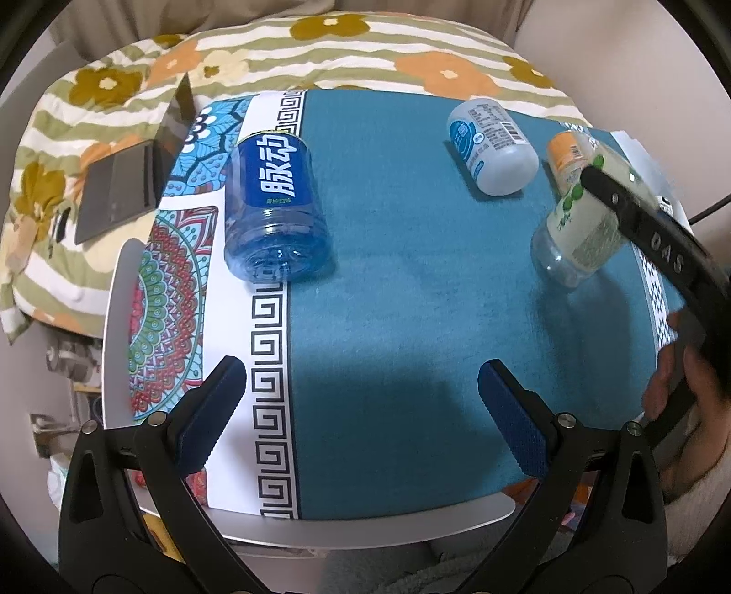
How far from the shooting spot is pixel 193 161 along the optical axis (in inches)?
8.72

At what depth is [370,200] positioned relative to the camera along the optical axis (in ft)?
0.71

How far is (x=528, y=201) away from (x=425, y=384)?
0.641ft

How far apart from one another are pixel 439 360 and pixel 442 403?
30 millimetres

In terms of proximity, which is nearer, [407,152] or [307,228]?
[307,228]

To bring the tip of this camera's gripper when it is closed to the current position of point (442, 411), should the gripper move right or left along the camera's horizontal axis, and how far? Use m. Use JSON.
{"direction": "right", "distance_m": 0.052}

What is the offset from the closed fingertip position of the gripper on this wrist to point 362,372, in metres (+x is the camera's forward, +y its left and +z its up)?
(0.043, 0.001, -0.024)

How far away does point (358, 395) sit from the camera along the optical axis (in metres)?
0.17

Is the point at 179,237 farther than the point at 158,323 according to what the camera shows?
Yes

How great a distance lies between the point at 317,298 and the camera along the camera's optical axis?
0.19 meters

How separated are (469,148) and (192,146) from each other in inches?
10.50

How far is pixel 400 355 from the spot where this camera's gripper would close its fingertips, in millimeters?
56

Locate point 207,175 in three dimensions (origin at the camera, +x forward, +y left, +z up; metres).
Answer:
(0.218, 0.145, 0.097)

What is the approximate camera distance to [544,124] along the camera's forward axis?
0.945ft

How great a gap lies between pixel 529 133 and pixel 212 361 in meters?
0.40

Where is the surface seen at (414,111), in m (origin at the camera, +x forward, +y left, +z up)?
(0.262, -0.054, 0.181)

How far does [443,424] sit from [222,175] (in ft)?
0.88

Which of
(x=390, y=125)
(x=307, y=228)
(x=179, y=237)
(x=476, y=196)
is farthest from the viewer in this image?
(x=390, y=125)

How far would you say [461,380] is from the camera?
0.573 ft

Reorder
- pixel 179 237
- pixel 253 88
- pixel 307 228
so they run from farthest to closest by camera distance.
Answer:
pixel 253 88
pixel 179 237
pixel 307 228

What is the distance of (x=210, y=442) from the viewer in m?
0.07

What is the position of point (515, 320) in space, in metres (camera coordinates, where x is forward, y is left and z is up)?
(0.191, -0.115, -0.030)

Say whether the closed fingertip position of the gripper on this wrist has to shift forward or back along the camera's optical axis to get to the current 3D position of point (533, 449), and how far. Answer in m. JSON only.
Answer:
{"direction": "back", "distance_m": 0.069}

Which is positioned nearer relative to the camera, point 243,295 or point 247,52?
point 243,295

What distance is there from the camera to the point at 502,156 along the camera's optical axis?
0.18 metres

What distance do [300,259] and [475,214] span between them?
148 mm

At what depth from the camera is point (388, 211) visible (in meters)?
0.21
